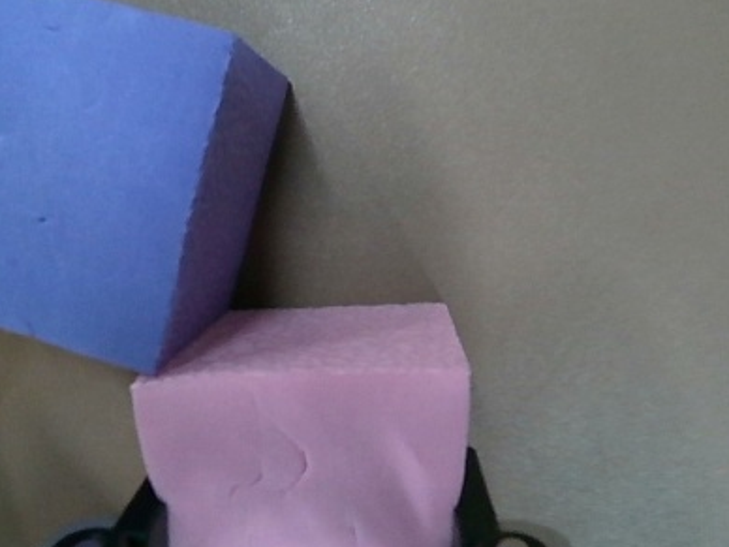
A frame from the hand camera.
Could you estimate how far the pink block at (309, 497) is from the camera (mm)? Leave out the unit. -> 133
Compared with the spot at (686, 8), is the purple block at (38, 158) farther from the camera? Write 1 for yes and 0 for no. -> 0
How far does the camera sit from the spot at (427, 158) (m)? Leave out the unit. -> 0.180
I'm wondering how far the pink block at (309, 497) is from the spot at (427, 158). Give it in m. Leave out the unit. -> 0.087
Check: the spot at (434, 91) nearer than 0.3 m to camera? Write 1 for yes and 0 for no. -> 1
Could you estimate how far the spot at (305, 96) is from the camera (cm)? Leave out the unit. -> 17.8
